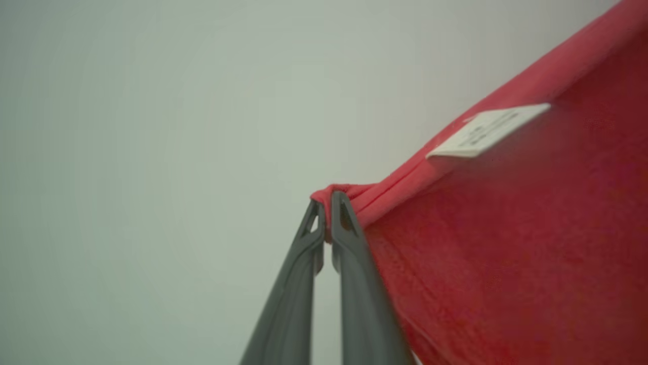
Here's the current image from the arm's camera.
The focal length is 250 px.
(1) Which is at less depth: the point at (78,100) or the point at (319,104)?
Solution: The point at (319,104) is nearer the lens.
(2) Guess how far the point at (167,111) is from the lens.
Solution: Approximately 33.2 cm.
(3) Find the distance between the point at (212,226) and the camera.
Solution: Roughly 32.1 cm from the viewpoint.
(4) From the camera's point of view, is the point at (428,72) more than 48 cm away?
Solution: no
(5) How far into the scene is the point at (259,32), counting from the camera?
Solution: Close to 32.6 cm.
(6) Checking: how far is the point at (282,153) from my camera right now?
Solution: Looks like 30.8 cm.
